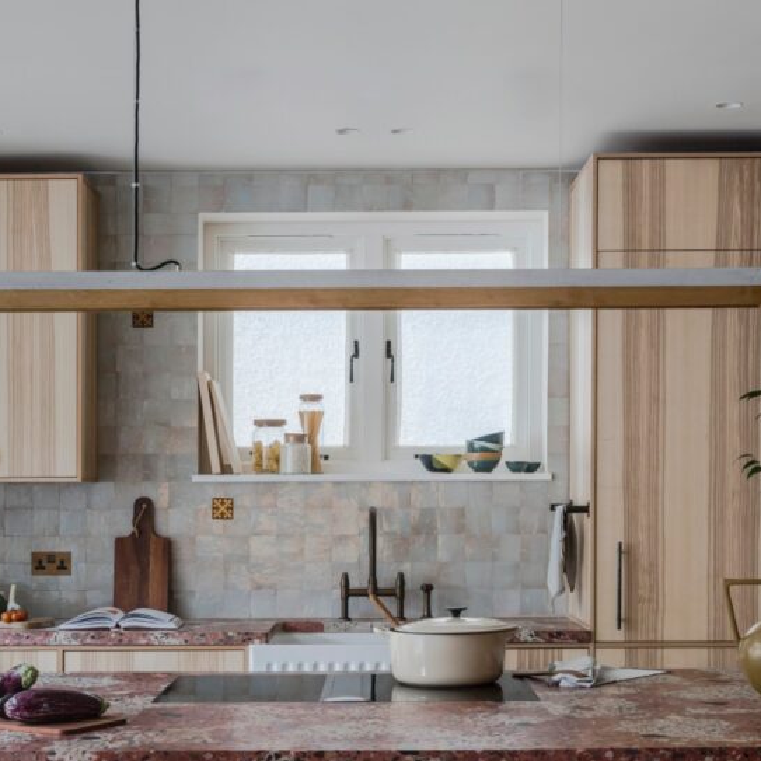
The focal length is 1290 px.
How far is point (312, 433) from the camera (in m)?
5.004
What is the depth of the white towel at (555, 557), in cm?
464.1
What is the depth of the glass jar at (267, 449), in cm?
499.6
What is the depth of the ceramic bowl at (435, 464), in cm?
494.5
